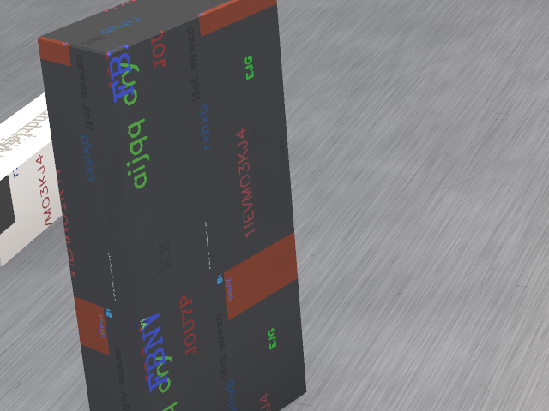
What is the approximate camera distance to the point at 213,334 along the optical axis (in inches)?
24.69

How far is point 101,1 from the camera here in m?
1.182

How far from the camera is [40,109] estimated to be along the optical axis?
878 millimetres

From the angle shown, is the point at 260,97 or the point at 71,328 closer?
the point at 260,97

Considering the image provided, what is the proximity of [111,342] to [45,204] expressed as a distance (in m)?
0.241

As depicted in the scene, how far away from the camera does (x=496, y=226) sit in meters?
0.809

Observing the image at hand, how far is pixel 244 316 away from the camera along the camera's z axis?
2.098 ft

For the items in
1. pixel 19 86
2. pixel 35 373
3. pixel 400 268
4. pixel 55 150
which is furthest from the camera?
pixel 19 86

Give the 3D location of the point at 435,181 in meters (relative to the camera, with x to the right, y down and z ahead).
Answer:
(0.083, -0.012, 0.862)

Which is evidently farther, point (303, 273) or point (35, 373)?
point (303, 273)

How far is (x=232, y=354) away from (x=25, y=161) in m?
0.222

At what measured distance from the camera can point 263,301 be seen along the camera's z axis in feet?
2.120

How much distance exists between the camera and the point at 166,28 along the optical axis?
1.873 feet

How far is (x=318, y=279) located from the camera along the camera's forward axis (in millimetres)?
773

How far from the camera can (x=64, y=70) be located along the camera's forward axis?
57.0 cm

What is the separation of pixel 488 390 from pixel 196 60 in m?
0.192

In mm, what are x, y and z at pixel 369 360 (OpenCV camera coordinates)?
(40, 66, 702)

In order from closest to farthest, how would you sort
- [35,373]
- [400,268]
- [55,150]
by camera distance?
[55,150], [35,373], [400,268]

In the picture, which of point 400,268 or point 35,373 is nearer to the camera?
point 35,373

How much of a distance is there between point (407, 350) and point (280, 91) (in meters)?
0.144

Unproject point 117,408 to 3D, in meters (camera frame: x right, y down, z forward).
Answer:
(-0.059, 0.076, 0.623)

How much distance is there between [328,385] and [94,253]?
0.137m

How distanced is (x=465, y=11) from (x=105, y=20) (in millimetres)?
556
